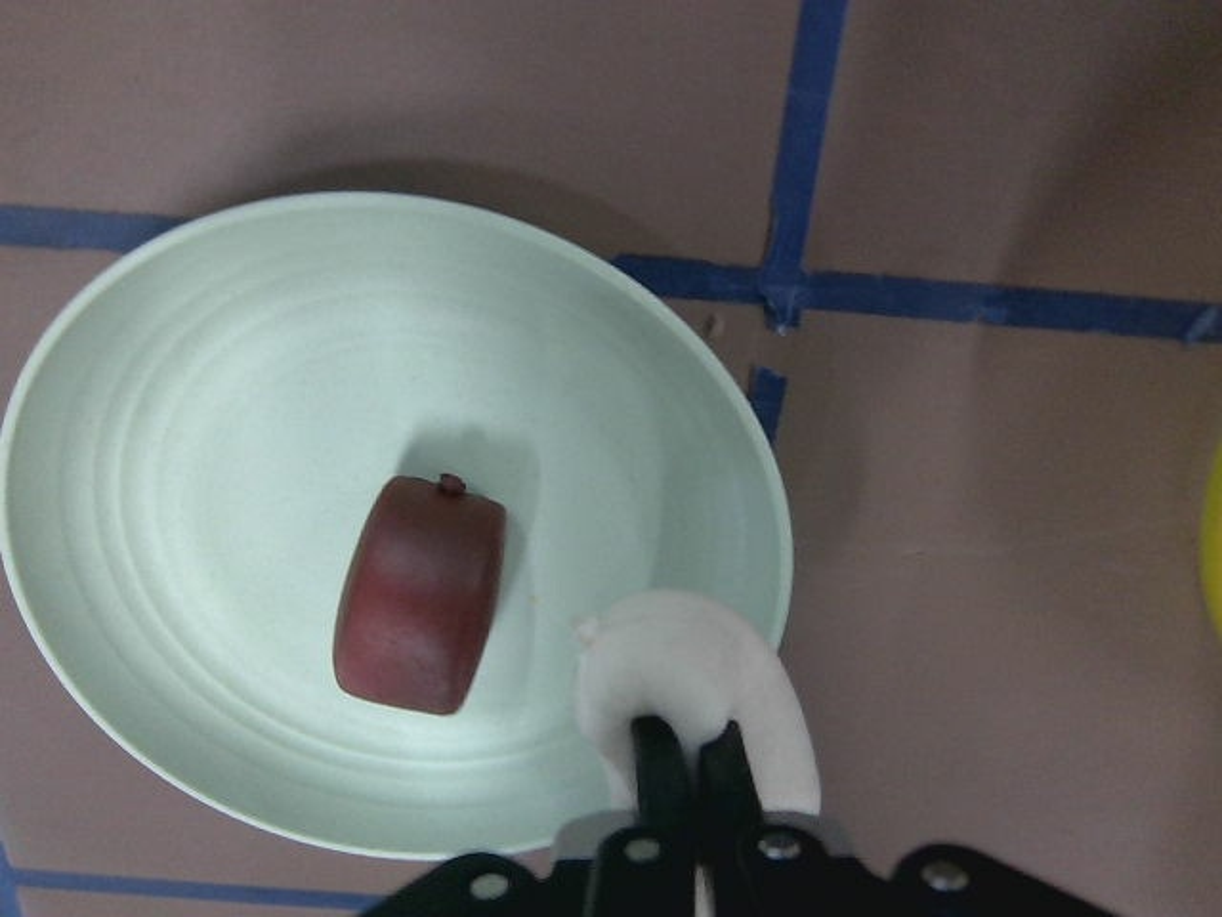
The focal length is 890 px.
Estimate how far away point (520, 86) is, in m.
0.200
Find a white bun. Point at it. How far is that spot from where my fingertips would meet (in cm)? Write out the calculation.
Where the fingertips would meet: at (684, 779), depth: about 16.0 cm
White bun: at (697, 675), depth: about 15.5 cm
Ahead = object depth - fingertip depth = 15.5 - 16.0 = -0.5 cm
Right of the fingertips: about 0.2 cm
Down from the fingertips: about -2.0 cm
Total distance = sqrt(ahead^2 + right^2 + down^2) = sqrt((-0.5)^2 + 0.2^2 + (-2.0)^2) = 2.1 cm
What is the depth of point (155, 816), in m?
0.306
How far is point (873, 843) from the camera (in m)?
0.307
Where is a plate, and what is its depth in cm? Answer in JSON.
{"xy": [191, 438], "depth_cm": 23.2}
